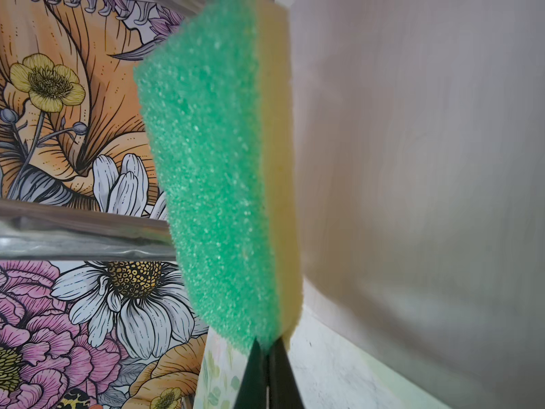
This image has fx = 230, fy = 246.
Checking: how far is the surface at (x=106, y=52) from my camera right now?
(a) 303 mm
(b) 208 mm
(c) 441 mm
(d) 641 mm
a
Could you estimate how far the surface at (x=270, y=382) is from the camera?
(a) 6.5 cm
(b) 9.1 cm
a
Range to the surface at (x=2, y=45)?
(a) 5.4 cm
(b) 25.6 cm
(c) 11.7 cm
b
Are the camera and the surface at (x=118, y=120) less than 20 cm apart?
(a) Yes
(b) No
b
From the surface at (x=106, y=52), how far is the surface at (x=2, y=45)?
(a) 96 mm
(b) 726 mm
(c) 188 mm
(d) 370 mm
a
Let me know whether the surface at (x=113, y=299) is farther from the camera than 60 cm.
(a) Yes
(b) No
b
